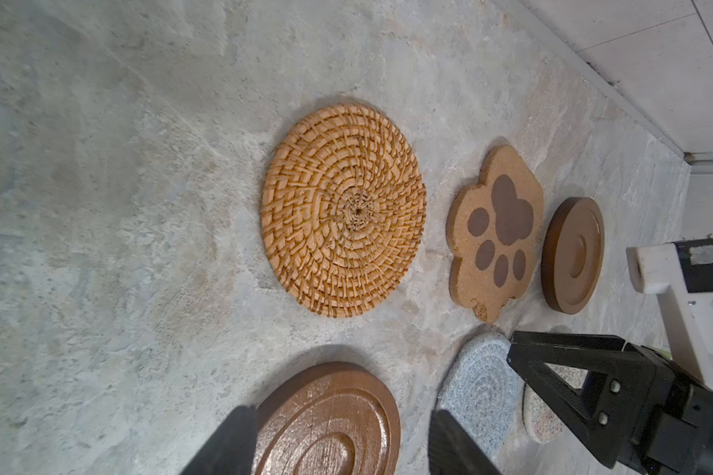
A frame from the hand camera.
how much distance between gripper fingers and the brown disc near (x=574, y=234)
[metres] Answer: Close to 0.332m.
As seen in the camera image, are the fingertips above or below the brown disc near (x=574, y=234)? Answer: The fingertips appear below the brown disc near (x=574, y=234) in the camera image.
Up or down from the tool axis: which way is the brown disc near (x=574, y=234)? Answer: The gripper should go down.
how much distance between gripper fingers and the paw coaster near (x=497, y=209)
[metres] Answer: Close to 0.212m.
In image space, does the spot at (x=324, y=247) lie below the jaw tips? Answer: No.
